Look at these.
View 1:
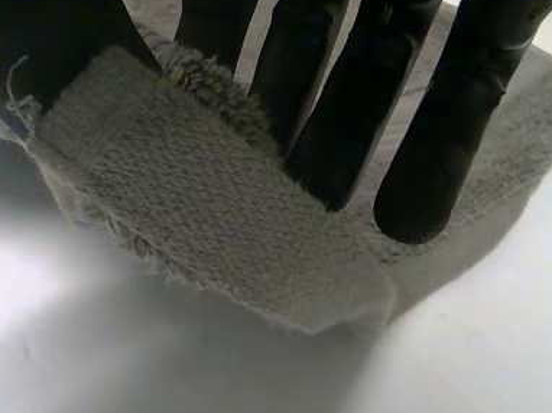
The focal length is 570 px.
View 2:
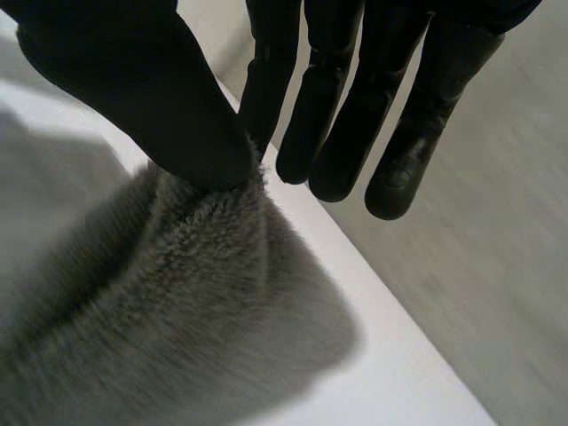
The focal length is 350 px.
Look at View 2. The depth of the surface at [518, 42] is 60 cm.
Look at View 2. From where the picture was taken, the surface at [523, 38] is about 59 cm away.
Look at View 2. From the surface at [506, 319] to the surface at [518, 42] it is 48 cm.
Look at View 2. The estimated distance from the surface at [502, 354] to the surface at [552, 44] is 53 cm.
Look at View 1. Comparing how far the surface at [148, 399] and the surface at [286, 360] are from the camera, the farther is the surface at [286, 360].
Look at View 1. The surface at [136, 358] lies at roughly 17 cm from the camera.
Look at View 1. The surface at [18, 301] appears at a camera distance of 17 cm.
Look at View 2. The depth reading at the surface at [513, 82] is 60 cm.
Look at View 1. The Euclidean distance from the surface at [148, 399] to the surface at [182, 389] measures 1 cm.
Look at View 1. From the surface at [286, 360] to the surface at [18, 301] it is 9 cm.
